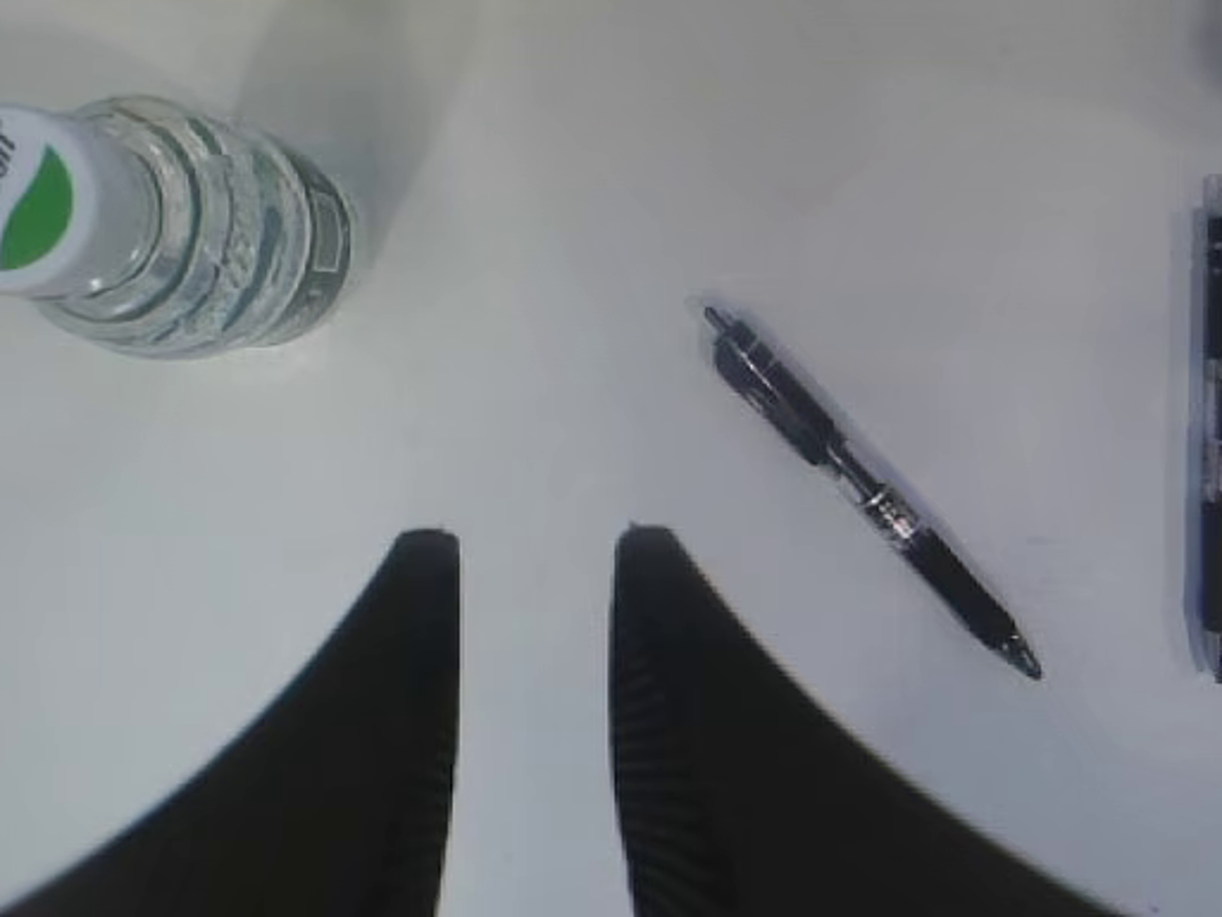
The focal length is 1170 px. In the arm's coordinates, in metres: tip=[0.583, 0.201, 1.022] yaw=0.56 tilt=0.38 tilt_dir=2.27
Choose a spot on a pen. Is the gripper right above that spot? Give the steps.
Pen: at (753, 370)
Spot straight below the gripper: (567, 410)
Gap right in the image ≈ 0.056 m
Gap up in the image ≈ 0.013 m
Image right, in the arm's axes = (cos(yaw), sin(yaw)) = (cos(0.56), sin(0.56)) = (0.847, 0.531)
Image up, in the arm's axes = (-sin(yaw), cos(yaw)) = (-0.531, 0.847)
Move = gap right · image right + gap up · image up = 0.056 · (0.847, 0.531) + 0.013 · (-0.531, 0.847) = (0.041, 0.041) m
Target = tip + move = (0.583, 0.201) + (0.041, 0.041) = (0.624, 0.242) m
Distance to move = √(0.041² + 0.041²) = 0.058 m
Lined up (within 0.02 m)? 0.058 ≥ 0.02, so no
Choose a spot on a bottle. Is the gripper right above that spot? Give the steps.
Bottle: at (160, 232)
Spot straight below the gripper: (567, 410)
Gap right in the image ≈ -0.073 m
Gap up in the image ≈ 0.045 m
Image right, in the arm's axes = (cos(yaw), sin(yaw)) = (cos(0.56), sin(0.56)) = (0.847, 0.531)
Image up, in the arm's axes = (-sin(yaw), cos(yaw)) = (-0.531, 0.847)
Move = gap right · image right + gap up · image up = -0.073 · (0.847, 0.531) + 0.045 · (-0.531, 0.847) = (-0.086, -0.001) m
Target = tip + move = (0.583, 0.201) + (-0.086, -0.001) = (0.497, 0.200) m
Distance to move = √((-0.086)² + (-0.001)²) = 0.086 m
Lined up (within 0.02 m)? 0.086 ≥ 0.02, so no
